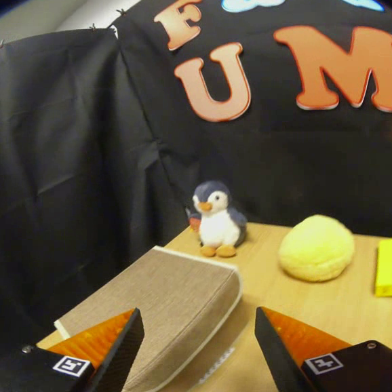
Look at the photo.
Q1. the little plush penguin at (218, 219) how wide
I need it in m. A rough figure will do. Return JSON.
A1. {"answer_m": 0.13}

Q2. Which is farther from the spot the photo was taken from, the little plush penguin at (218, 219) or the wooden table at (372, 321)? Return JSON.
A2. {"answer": "little plush penguin"}

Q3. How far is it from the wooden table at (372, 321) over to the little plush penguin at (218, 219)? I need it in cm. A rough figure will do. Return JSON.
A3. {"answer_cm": 51}

